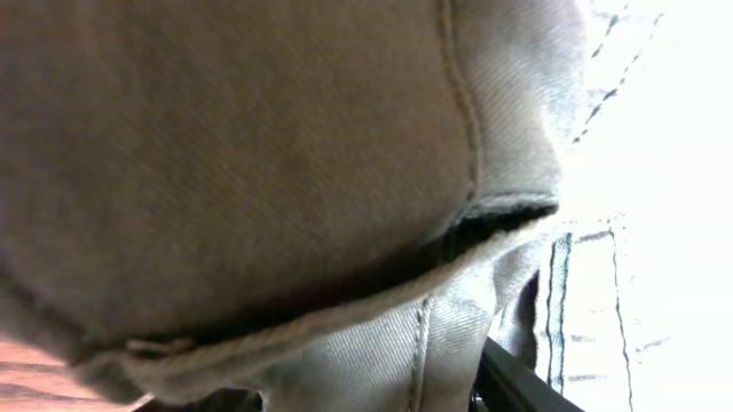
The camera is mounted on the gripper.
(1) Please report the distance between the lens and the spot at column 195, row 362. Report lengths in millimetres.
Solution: Seen from the camera, the spot at column 195, row 362 lies at a depth of 55 mm.
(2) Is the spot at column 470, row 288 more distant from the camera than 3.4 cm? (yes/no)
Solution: Yes
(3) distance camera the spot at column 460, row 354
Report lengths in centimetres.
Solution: Measured from the camera, the spot at column 460, row 354 is 6.9 cm away.
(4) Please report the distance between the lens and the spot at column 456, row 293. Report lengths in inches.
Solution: Relative to the camera, the spot at column 456, row 293 sits at a depth of 2.5 in.
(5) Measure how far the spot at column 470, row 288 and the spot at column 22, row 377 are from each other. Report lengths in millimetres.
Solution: Taking depth into account, the spot at column 470, row 288 and the spot at column 22, row 377 are 104 mm apart.
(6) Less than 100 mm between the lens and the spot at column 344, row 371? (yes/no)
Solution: Yes
